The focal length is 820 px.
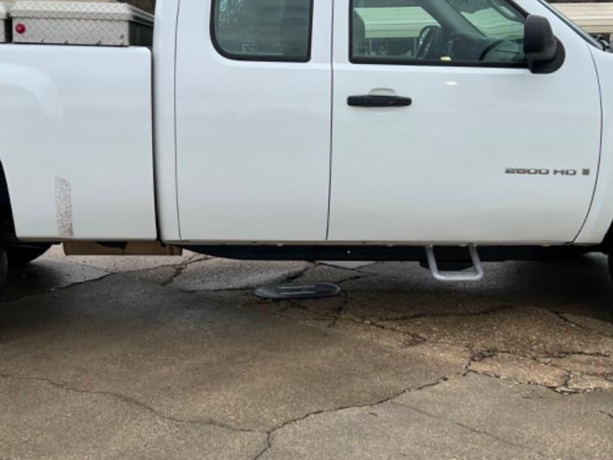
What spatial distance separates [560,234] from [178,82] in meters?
2.15

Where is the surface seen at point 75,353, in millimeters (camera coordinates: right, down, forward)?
(-1261, 671, 4427)

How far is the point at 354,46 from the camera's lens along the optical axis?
415cm

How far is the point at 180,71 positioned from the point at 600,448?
8.37 ft

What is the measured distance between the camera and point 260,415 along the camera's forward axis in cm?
365

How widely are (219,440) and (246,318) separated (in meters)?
1.67

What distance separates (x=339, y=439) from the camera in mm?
3442

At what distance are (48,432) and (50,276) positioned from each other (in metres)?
2.83

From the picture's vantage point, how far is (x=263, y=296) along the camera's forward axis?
18.1 ft

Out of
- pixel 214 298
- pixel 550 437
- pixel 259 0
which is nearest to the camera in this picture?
pixel 550 437

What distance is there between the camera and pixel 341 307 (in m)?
5.27

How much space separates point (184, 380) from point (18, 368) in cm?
90

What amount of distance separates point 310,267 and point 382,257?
5.99 ft

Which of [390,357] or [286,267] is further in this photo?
[286,267]

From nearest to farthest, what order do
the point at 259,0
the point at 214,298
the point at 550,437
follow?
the point at 550,437
the point at 259,0
the point at 214,298

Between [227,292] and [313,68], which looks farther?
[227,292]

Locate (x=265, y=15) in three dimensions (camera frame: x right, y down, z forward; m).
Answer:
(-0.21, -1.09, 4.15)

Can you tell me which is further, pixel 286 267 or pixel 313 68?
pixel 286 267

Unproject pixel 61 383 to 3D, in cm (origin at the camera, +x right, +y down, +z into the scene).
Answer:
(-121, 75, 401)

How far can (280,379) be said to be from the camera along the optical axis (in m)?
4.06

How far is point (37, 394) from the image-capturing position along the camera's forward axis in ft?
12.7

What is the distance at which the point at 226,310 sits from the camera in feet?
17.1

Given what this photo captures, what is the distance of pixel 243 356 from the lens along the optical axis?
4377 mm
